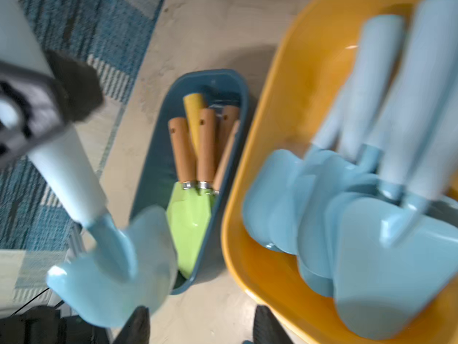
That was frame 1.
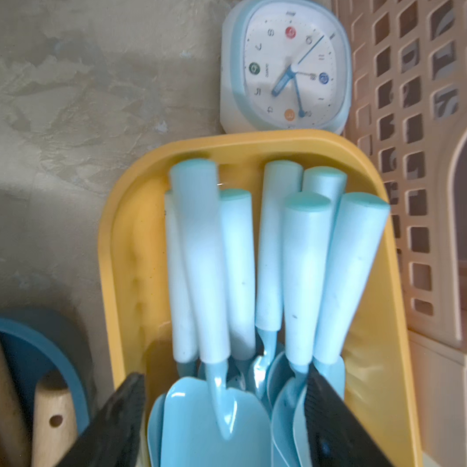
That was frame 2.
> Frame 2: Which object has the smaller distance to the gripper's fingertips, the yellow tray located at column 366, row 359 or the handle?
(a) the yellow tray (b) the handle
(b) the handle
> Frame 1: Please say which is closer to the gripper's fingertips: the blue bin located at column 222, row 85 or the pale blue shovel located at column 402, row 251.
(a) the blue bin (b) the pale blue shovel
(b) the pale blue shovel
